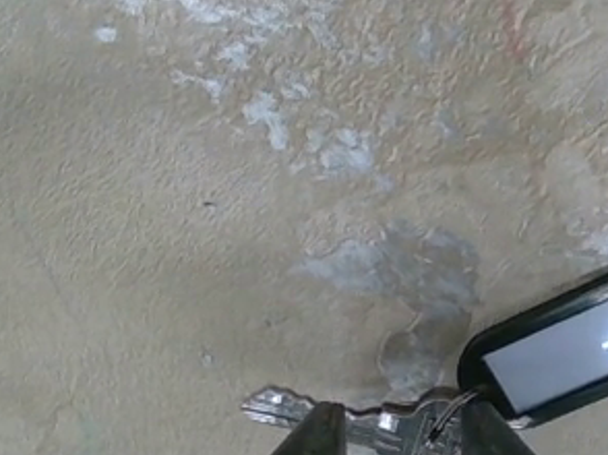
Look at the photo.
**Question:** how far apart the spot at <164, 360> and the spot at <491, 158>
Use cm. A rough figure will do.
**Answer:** Roughly 8 centimeters

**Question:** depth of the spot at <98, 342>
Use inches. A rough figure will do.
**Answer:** Roughly 6 inches

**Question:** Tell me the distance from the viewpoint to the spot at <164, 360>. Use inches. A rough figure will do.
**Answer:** Roughly 6 inches

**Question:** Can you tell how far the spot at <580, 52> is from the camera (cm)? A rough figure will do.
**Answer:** Roughly 12 centimeters

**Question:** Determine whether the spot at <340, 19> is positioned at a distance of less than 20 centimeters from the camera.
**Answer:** Yes

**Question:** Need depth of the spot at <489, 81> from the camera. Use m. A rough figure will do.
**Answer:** Roughly 0.13 meters

